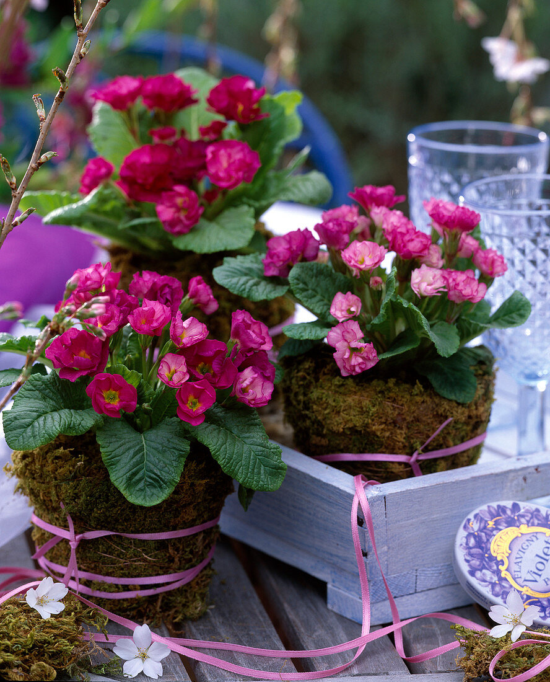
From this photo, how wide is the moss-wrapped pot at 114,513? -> 12.4 cm.
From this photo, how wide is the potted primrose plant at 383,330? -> 17.0 cm.
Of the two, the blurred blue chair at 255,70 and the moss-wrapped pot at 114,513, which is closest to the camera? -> The moss-wrapped pot.
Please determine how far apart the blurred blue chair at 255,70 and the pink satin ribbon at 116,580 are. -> 113.7 cm.
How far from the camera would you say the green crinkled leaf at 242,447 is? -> 62.1 cm.
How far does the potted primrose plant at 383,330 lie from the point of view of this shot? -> 67.8 cm.
